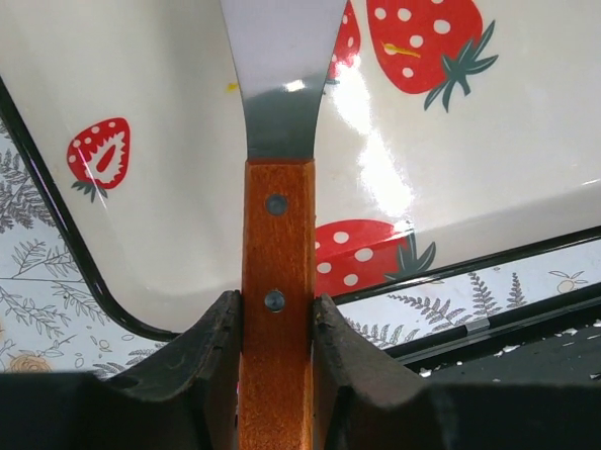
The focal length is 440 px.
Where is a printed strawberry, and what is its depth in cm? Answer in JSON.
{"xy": [98, 149], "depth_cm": 21.8}
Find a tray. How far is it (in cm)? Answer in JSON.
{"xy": [513, 131], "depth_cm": 20.7}
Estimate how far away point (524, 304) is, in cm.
24.4
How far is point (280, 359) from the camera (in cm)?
13.6
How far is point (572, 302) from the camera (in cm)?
24.3
